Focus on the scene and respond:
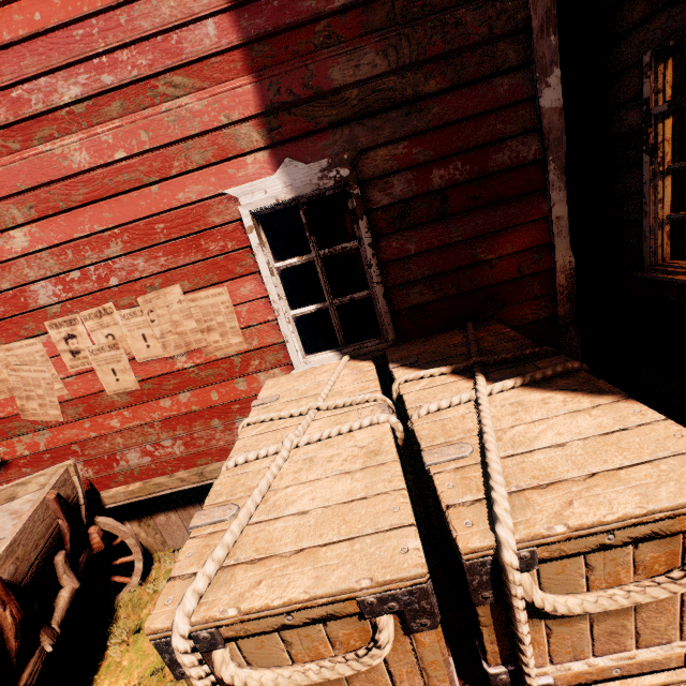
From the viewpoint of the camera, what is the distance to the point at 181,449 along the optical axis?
11.1 feet

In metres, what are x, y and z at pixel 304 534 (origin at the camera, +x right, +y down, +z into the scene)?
(-0.15, 0.74, 1.33)

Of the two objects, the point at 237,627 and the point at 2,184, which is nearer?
the point at 237,627

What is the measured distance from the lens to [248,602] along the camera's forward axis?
1134 mm

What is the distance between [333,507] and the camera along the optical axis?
56.1 inches

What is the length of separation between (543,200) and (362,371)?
6.49 feet

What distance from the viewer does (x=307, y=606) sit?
1.11 m

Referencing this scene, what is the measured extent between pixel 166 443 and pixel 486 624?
311cm

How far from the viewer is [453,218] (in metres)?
2.77

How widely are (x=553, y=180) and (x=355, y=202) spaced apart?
1543 mm

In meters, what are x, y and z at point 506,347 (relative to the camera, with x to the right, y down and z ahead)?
(1.13, 0.03, 2.37)

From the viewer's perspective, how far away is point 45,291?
2910 millimetres

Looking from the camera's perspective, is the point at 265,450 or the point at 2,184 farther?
the point at 2,184

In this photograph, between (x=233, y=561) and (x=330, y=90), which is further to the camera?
(x=330, y=90)

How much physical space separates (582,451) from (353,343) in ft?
6.74

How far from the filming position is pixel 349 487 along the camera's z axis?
151 cm

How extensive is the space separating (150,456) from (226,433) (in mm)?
820

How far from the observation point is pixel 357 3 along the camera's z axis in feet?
7.63

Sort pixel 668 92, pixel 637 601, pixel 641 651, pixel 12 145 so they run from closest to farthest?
pixel 637 601 < pixel 641 651 < pixel 668 92 < pixel 12 145

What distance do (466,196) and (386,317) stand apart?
1143 mm

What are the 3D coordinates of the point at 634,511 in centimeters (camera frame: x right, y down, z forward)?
(91, 53, 107)

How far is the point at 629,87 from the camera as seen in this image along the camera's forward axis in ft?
8.11

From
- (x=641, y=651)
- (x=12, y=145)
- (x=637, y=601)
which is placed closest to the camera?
(x=637, y=601)
